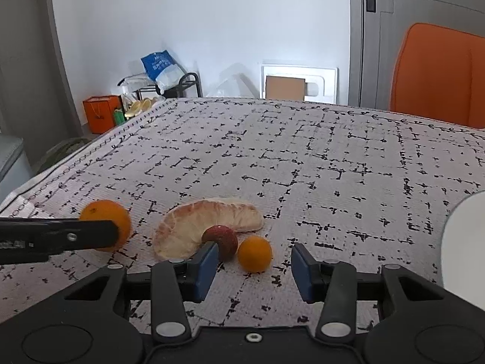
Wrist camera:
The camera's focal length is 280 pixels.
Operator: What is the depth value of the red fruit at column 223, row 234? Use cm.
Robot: 19.0 centimeters.
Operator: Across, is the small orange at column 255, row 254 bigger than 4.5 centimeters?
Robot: No.
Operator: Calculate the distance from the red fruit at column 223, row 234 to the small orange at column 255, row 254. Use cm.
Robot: 2.7 centimeters.
